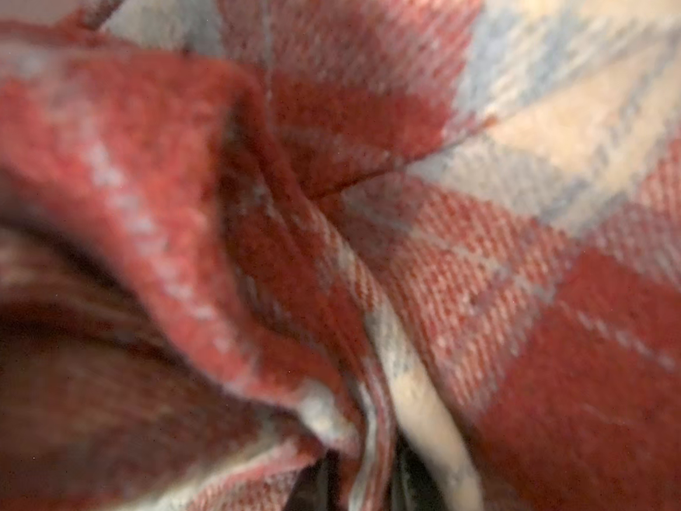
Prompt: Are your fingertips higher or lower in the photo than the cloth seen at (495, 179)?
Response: Lower

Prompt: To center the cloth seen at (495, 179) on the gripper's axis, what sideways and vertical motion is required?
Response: Right 22 mm; up 67 mm

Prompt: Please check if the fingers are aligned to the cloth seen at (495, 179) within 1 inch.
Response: No

